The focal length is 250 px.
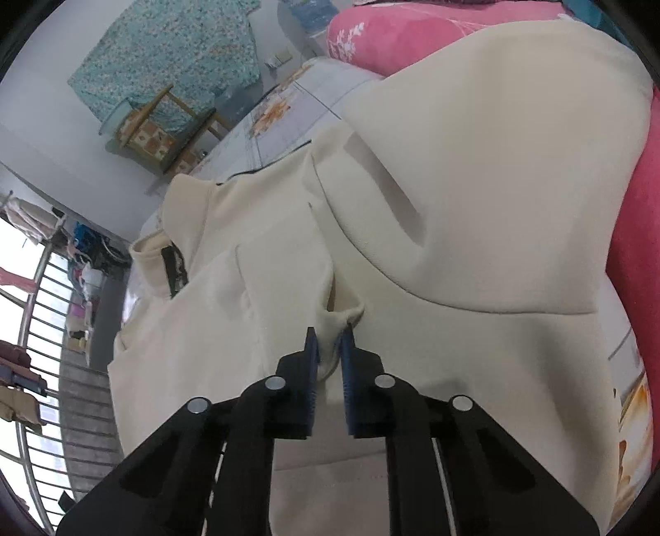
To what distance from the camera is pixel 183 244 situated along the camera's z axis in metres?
0.241

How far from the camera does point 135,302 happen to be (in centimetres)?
32.3

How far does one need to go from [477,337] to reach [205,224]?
247 mm

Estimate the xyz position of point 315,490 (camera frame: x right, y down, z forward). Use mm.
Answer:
(-6, 110, 93)

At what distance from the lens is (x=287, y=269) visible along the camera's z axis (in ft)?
0.499

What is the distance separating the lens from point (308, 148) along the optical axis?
0.672ft

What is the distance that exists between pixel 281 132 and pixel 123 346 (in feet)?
1.228

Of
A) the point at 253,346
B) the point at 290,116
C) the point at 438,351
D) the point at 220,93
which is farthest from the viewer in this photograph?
the point at 220,93

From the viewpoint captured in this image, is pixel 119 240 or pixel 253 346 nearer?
pixel 253 346

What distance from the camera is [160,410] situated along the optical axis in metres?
0.185

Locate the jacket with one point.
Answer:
[475, 185]

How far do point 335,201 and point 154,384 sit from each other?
254 millimetres

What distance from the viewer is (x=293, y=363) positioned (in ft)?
0.285

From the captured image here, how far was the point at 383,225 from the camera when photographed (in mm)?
132

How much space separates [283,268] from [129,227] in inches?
69.42

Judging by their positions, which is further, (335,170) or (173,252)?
(173,252)

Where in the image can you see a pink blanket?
(635, 255)

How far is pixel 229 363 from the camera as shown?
0.522ft

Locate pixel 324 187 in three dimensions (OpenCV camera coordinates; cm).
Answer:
(-0.2, -6.0, 17.2)

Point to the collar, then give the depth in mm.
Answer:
(159,264), 251 mm
